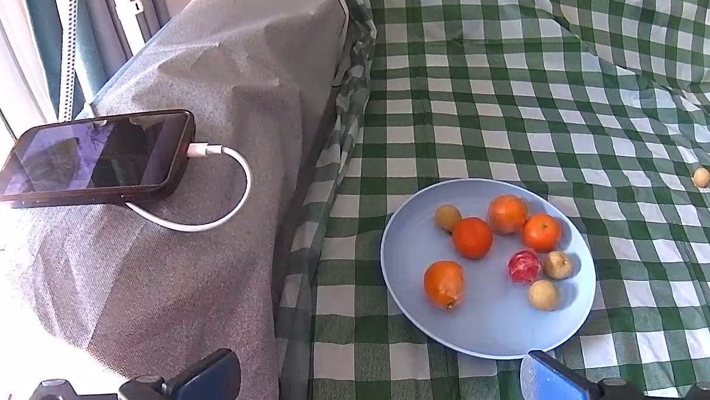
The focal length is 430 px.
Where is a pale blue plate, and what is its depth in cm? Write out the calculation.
Pixel: (494, 324)
Opposite edges: (390, 219), (586, 317)
Size in pixels = √((586 - 390)² + (317 - 219)²) = 219 px
Actual size ≈ 19.2 cm
Distance from the camera = focal length × actual size / size in pixels = 430 × 19.2 / 219 = 37.7 cm
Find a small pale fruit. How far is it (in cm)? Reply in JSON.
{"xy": [542, 295], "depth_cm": 34.4}
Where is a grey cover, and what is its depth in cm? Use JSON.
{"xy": [149, 297], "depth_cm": 21.2}
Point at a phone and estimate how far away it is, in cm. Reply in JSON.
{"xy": [113, 159], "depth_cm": 23.1}
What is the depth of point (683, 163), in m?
0.484
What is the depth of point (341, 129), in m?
0.474
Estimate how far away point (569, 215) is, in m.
0.429
